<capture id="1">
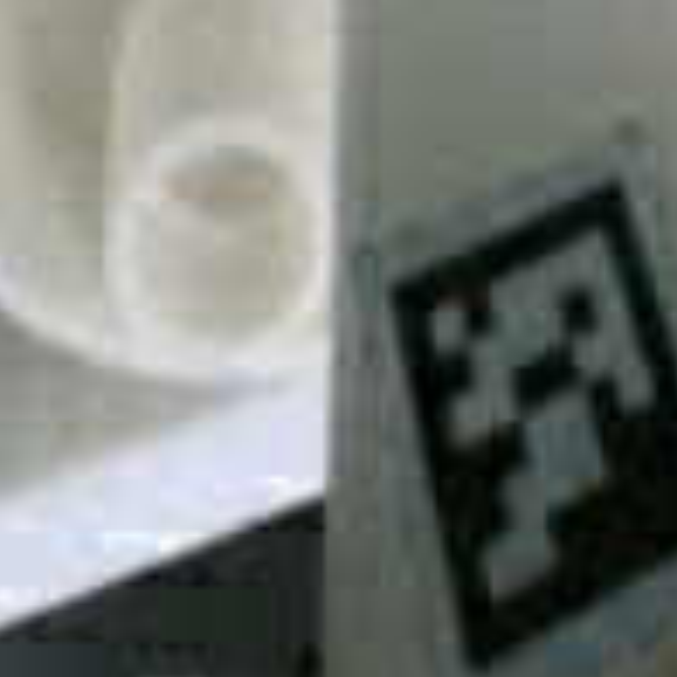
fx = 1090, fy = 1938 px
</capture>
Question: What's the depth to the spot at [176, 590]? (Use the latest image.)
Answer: 0.259 m, roughly.

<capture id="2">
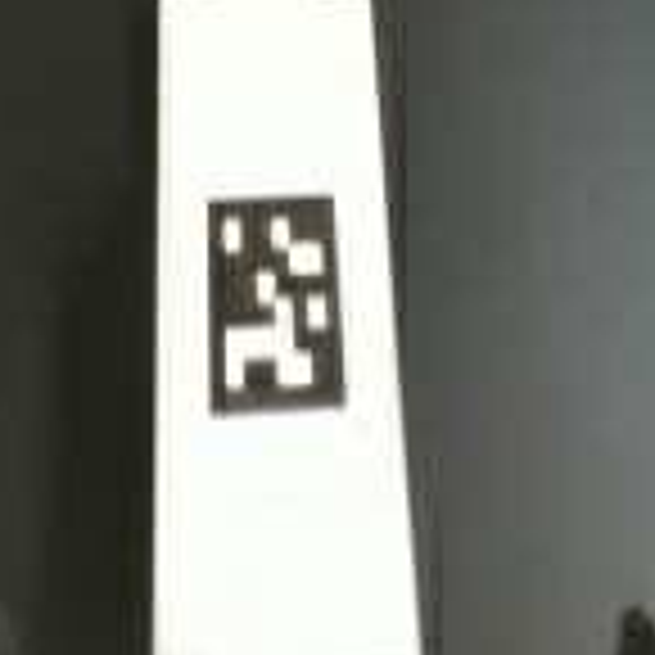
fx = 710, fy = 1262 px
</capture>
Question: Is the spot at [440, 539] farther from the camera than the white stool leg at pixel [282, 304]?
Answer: Yes

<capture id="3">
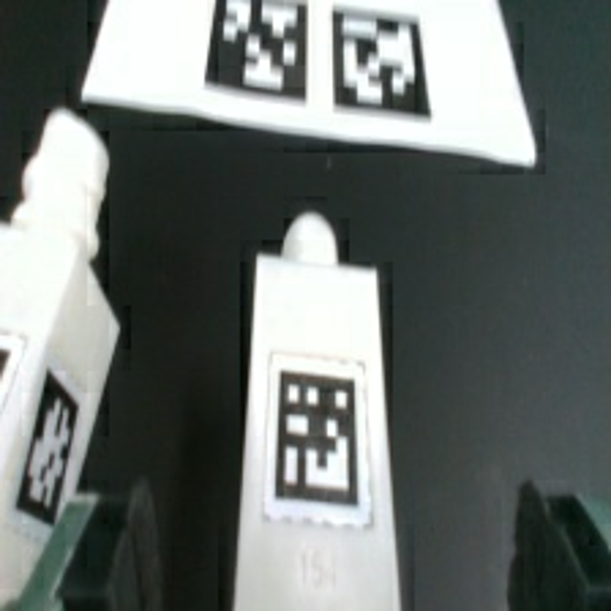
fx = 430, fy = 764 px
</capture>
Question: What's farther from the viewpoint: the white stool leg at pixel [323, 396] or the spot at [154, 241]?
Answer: I'd go with the spot at [154, 241].

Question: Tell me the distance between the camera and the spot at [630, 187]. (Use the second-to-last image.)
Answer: Approximately 0.161 m.

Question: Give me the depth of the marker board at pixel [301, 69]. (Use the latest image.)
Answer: That's 0.216 m.

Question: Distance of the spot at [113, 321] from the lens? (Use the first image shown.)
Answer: 0.168 m from the camera.

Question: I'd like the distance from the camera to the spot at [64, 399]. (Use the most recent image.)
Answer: The camera is 0.119 m from the spot at [64, 399].

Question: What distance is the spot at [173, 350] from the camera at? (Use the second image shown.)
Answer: Estimated at 0.106 m.

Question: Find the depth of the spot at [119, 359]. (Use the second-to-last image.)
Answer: The camera is 0.138 m from the spot at [119, 359].

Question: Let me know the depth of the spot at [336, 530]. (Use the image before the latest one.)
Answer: I'd estimate 0.102 m.

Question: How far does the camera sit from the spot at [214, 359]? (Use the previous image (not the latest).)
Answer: The spot at [214, 359] sits about 0.106 m away.

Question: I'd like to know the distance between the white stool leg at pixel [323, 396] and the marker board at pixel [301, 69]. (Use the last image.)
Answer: Around 0.132 m, point to point.

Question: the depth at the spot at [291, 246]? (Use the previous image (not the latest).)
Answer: Depth: 0.111 m.

